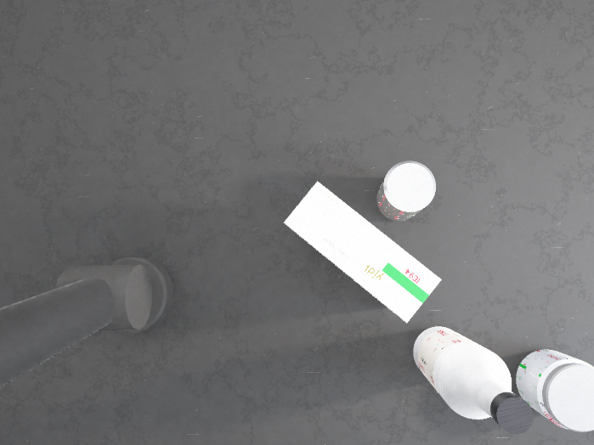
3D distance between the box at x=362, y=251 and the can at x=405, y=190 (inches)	5.0
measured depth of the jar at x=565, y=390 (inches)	22.5
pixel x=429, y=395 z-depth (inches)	26.8
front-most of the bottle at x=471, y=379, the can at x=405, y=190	bottle
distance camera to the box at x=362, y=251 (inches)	20.1
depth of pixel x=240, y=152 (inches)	29.2
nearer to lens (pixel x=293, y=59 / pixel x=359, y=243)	pixel x=359, y=243
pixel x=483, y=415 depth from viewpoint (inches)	18.5
